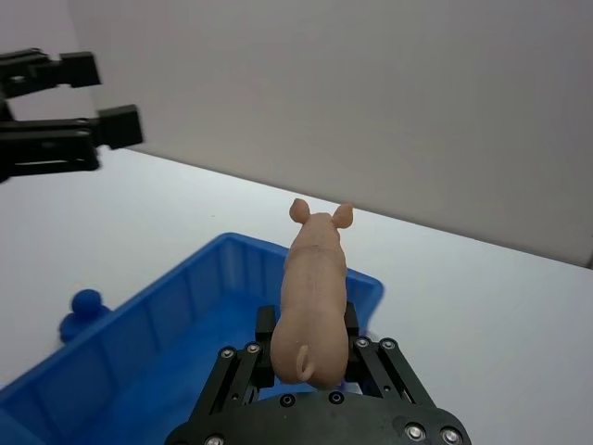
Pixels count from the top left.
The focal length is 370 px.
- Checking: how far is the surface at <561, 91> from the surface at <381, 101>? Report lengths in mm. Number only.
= 209
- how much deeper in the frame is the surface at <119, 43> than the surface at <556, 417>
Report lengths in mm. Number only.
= 398
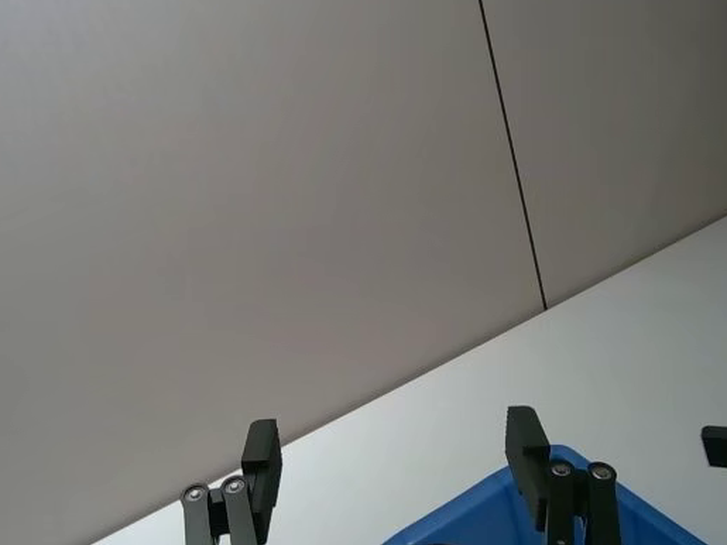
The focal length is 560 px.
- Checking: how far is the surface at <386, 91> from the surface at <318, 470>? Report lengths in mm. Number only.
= 379
